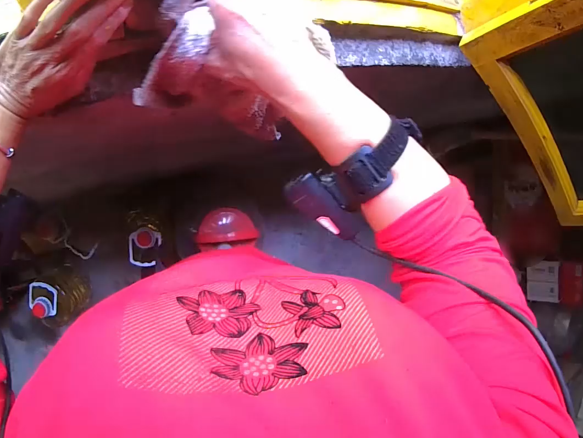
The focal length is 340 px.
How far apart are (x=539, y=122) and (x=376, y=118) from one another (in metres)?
0.359

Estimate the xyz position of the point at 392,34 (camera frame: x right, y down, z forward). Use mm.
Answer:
(134, -233, 373)

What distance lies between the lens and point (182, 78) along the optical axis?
0.246 metres

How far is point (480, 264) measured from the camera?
22.6 centimetres

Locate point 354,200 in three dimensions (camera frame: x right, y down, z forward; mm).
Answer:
(49, -14, 262)

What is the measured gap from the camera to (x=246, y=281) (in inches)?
9.12

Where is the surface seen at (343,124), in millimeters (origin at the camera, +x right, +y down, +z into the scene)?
(38, -68, 237)

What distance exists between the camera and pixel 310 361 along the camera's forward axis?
0.167 meters

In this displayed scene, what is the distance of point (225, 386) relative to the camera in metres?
0.156

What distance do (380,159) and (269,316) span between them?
0.134 m

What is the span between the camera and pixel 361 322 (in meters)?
0.178

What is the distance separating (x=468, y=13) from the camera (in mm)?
385

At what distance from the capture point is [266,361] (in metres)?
0.172

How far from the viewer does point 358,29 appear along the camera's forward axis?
1.145ft
